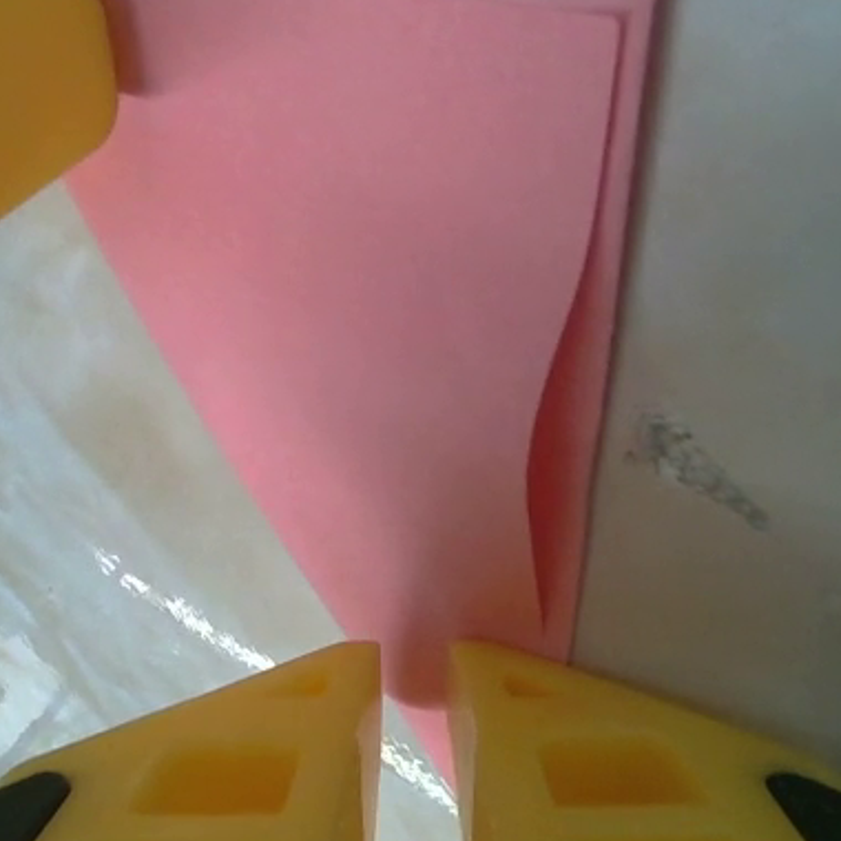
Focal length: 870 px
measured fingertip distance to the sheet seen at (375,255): 4.7 cm
